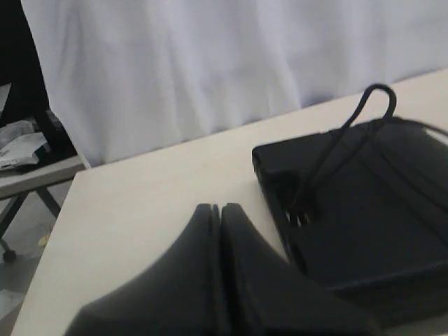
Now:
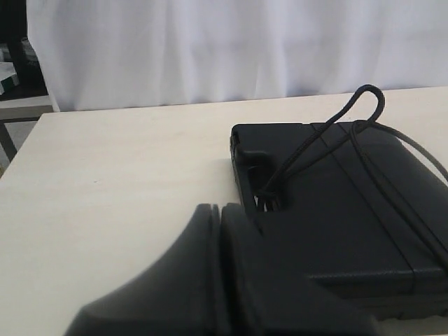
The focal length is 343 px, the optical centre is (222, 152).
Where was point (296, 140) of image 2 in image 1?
[317, 149]
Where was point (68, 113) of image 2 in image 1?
[99, 167]
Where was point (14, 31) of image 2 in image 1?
[38, 103]
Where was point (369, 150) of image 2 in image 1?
[393, 145]
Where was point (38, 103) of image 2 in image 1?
[71, 163]
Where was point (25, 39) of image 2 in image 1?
[48, 109]
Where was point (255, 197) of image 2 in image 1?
[287, 213]
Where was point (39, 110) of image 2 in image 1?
[73, 170]
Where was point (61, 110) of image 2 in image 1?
[92, 166]
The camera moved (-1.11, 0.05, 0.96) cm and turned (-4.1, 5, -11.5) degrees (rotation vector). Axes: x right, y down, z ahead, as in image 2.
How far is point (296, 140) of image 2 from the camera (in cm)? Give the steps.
In image 1: (317, 149)
Lens distortion: small
Without the rotation = (317, 149) rotated by (4.1, -5, 11.5) degrees = (287, 141)
Disparity in x = 287 − 296 = -9 px, too small to triangulate
Estimated depth ≈ 45.3 cm
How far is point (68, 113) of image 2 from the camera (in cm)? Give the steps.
In image 1: (99, 167)
Lens distortion: small
Without the rotation = (99, 167) rotated by (4.1, -5, 11.5) degrees = (66, 114)
Disparity in x = 66 − 68 = -2 px, too small to triangulate
Estimated depth ≈ 66.3 cm
